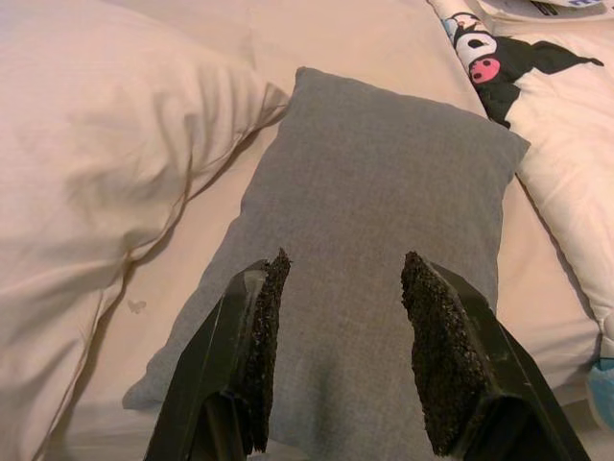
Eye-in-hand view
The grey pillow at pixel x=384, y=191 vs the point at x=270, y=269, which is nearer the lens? The point at x=270, y=269.
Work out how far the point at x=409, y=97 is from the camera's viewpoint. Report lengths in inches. Around 17 inches.
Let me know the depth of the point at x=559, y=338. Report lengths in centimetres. Around 39 centimetres.
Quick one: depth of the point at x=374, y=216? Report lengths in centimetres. Around 32 centimetres.
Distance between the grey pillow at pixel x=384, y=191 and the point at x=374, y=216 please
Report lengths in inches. Around 1 inch.
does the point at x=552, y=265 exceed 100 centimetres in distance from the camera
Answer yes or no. No.
